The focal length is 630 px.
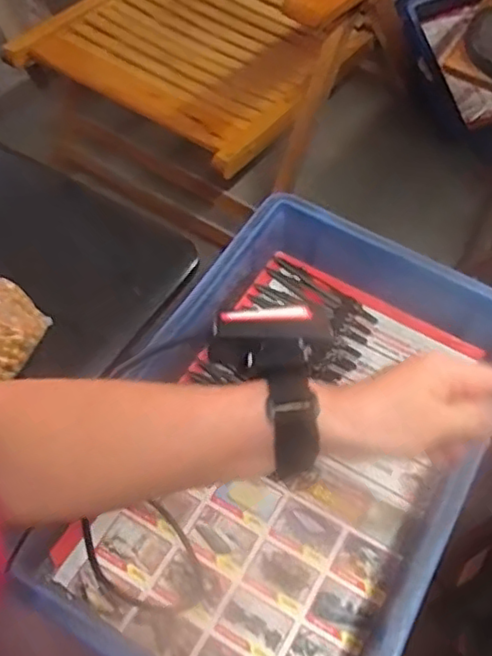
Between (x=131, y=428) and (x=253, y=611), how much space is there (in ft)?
0.84

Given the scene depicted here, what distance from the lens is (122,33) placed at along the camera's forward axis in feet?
3.77

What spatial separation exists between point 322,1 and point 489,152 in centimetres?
65.0

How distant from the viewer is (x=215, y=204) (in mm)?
1270

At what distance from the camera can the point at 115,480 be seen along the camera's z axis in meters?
0.33

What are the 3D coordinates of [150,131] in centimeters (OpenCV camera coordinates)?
(-20.5, -42.4, 139.5)

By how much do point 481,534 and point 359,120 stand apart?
1.01 meters

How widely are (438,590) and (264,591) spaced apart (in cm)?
41.3

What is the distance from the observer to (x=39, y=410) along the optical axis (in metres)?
0.32

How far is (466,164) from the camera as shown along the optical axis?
135.7cm

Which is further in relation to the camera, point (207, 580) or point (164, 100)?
point (164, 100)

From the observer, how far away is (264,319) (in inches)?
14.29

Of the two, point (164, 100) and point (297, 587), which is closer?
point (297, 587)

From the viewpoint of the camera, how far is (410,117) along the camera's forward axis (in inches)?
55.46

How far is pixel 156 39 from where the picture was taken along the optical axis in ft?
3.81

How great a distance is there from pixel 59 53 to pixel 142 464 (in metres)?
0.95

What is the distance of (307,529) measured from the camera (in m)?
0.54

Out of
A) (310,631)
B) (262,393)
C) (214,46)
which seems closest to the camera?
(262,393)

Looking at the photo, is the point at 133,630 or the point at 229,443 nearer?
the point at 229,443

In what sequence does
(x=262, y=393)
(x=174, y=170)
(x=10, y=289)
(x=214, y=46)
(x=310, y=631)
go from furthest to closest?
(x=174, y=170)
(x=214, y=46)
(x=10, y=289)
(x=310, y=631)
(x=262, y=393)

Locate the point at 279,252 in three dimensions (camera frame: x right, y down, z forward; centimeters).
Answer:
(3.7, -8.0, 67.9)

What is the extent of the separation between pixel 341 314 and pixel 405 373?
0.976 feet

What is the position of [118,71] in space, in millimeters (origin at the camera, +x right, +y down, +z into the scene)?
(-210, -425, 1077)
